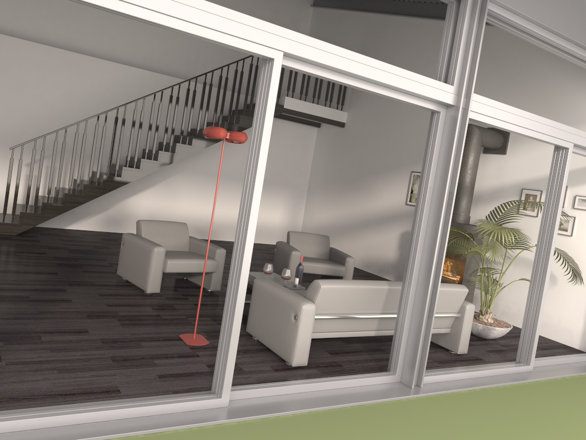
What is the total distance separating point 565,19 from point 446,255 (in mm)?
3499

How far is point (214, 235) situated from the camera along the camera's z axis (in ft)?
33.8

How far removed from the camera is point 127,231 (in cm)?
938

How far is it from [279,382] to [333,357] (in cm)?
103

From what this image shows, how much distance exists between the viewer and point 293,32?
3065mm

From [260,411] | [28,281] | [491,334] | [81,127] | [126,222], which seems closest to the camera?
[260,411]

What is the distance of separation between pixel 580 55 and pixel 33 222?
7.40 m

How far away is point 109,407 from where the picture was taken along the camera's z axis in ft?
9.15

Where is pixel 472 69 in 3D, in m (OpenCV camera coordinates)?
(1.38, -1.00, 3.89)

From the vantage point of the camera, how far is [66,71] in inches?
336

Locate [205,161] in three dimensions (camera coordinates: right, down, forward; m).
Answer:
(-1.73, -0.76, 10.01)

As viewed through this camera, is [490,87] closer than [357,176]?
Yes

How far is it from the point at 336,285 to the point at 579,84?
14.9 ft

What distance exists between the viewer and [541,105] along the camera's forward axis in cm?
682

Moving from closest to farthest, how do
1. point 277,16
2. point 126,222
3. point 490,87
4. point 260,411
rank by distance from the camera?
1. point 260,411
2. point 490,87
3. point 126,222
4. point 277,16

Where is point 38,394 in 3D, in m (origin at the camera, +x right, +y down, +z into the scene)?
(-1.49, 1.13, 2.96)

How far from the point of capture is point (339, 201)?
10.3 metres

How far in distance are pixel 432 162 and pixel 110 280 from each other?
389cm

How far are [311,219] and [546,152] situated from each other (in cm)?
542

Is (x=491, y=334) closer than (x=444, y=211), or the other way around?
(x=444, y=211)

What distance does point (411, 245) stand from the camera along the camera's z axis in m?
4.09

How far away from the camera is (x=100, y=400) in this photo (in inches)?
119

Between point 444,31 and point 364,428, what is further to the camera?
point 444,31
